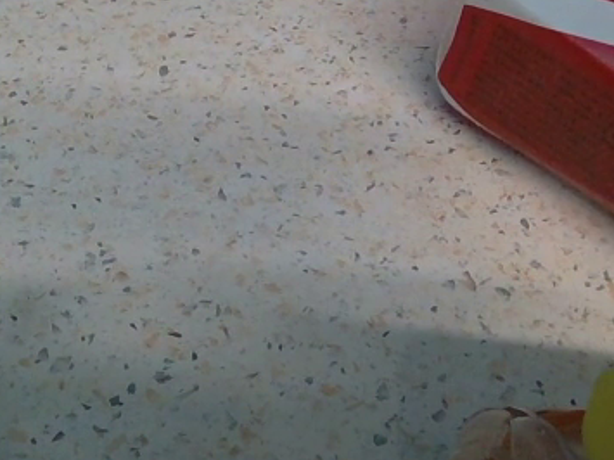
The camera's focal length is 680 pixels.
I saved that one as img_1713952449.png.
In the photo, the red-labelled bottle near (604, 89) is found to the right of the gripper.
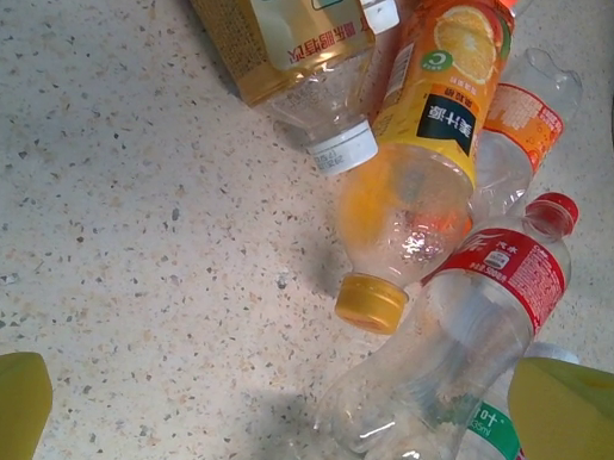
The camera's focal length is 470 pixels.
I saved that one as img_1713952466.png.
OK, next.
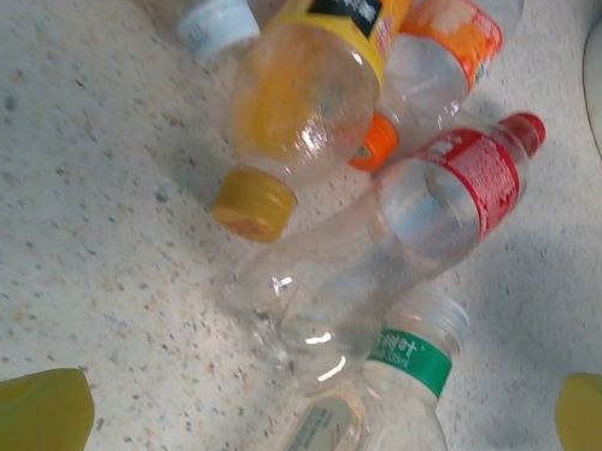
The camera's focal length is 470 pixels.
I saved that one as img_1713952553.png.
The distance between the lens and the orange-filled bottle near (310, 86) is 18.1 cm.
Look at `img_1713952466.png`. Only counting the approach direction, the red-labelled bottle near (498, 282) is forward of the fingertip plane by 13.5 cm.
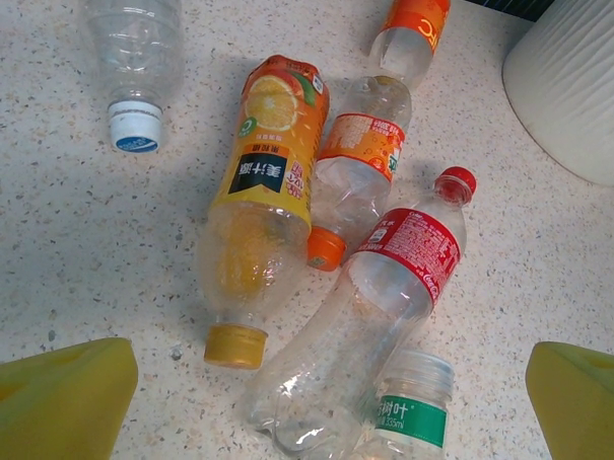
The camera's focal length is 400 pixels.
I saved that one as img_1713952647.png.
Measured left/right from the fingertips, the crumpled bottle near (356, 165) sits 1.7 cm right.
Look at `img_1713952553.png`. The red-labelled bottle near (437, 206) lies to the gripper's right.
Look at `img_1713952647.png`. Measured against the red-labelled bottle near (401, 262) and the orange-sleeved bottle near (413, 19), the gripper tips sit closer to the red-labelled bottle.
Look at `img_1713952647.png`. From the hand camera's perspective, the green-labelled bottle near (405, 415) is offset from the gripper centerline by 12.1 cm down.
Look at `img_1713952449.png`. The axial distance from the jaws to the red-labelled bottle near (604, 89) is 9.2 cm.
